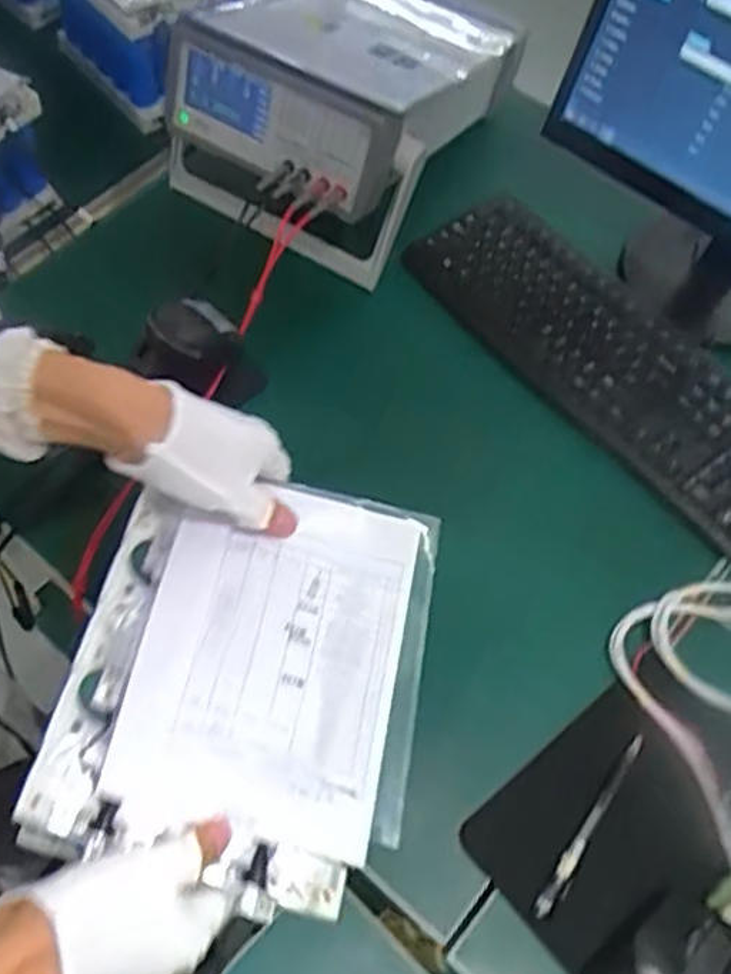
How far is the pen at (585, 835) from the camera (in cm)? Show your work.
Opposite edges: (640, 734), (538, 921)
True span parallel to the image plane ≈ 15.9 cm
Span in the image = √((640 - 538)² + (921 - 734)²) = 213 px
Focal length ≈ 870 px
Depth = focal length · true span / span in the image = 870 · 15.9 / 213 = 64.9 cm
